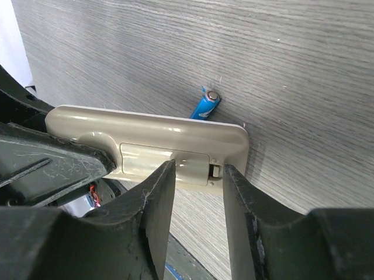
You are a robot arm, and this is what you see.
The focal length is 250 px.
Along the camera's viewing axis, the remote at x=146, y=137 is 152 millimetres out.
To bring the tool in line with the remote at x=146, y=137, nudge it left.
